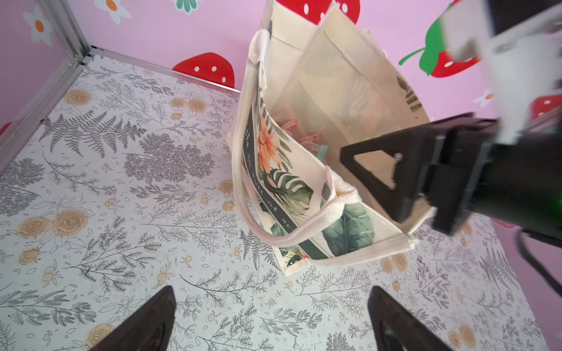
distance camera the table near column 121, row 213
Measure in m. 0.319 m, roughly.
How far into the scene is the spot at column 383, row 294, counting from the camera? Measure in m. About 0.084 m.
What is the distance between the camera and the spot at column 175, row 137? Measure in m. It's 0.404 m away.
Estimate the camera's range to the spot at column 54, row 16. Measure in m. The depth is 0.388 m.
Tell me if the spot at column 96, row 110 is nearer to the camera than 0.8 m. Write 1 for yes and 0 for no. 1
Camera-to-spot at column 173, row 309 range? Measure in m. About 0.092 m.
